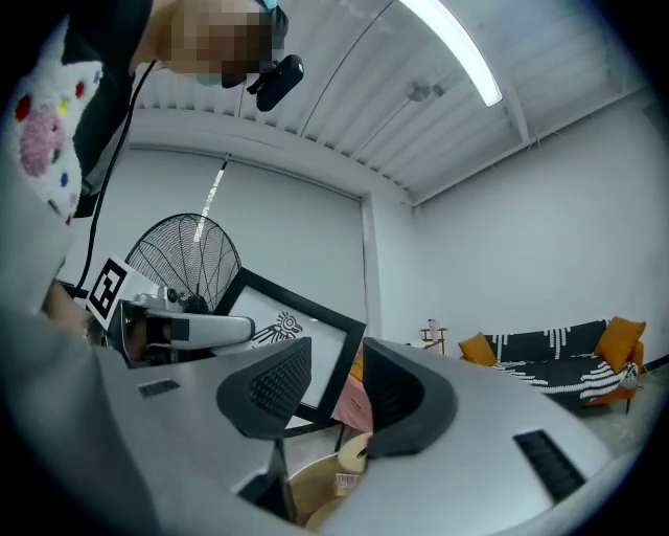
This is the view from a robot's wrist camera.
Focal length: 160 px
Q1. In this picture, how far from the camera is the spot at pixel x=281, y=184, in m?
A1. 1.619

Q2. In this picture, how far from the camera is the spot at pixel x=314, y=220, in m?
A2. 1.707

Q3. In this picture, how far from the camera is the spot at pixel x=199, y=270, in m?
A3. 0.542

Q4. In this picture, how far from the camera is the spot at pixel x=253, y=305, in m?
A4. 0.150

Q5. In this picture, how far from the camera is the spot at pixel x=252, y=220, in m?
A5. 1.379

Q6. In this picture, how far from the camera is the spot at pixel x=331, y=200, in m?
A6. 1.905

